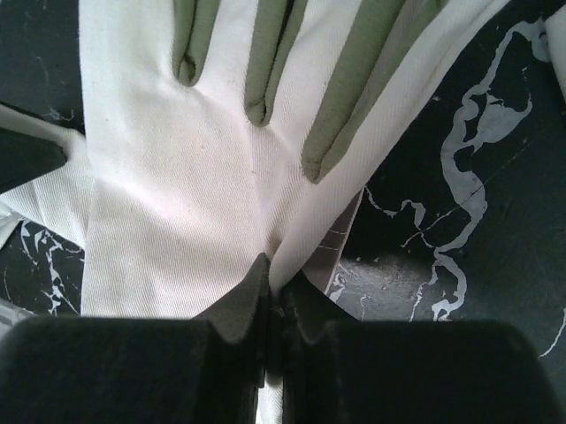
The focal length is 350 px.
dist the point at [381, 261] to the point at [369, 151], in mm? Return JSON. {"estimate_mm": 68}
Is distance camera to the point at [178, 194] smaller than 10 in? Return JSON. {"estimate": true}
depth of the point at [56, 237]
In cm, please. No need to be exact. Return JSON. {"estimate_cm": 21}
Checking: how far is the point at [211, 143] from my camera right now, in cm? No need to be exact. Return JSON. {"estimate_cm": 14}
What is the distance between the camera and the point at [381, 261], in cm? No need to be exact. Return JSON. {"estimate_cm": 16}
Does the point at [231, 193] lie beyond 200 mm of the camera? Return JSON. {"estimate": false}
